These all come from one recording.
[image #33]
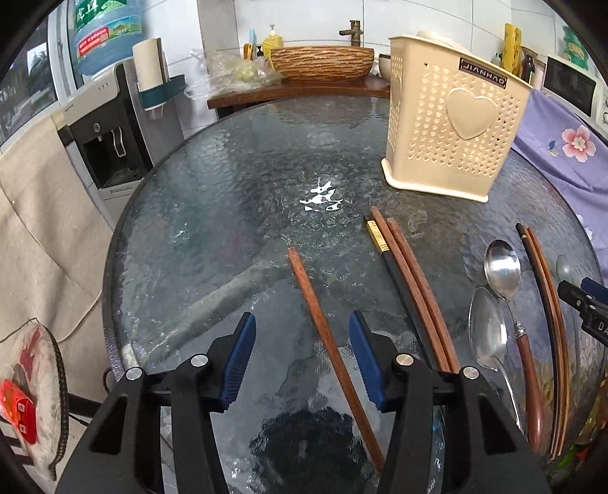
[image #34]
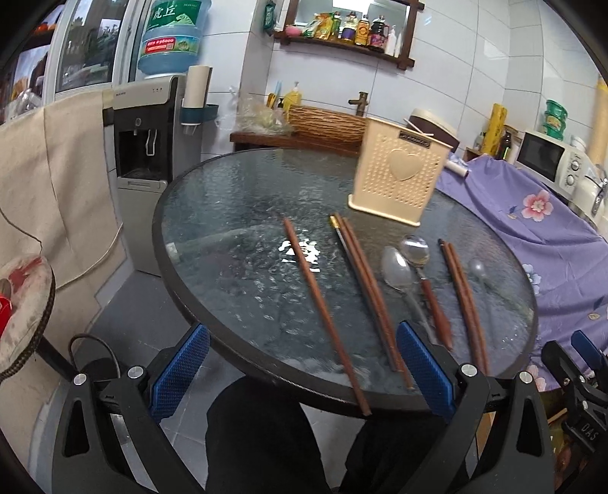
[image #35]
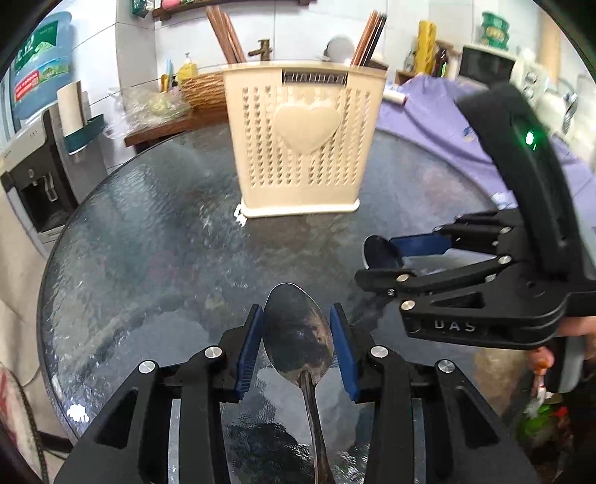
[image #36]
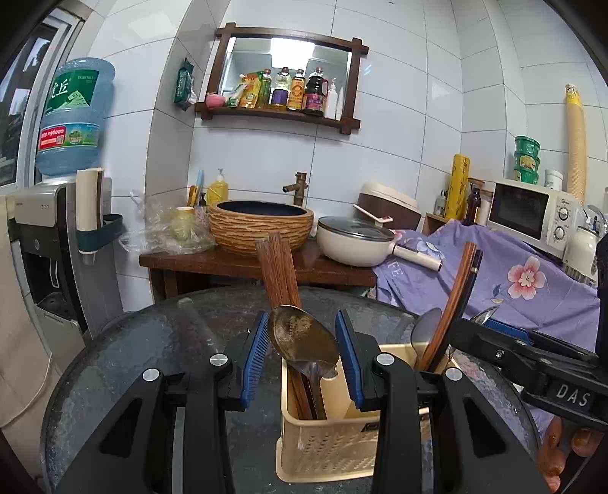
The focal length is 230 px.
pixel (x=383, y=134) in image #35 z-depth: 19.8 inches
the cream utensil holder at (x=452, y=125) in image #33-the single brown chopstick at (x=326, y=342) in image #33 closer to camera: the single brown chopstick
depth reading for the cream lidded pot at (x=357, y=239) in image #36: 28.1 inches
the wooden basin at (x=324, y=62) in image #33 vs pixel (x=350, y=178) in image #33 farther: the wooden basin at (x=324, y=62) in image #33
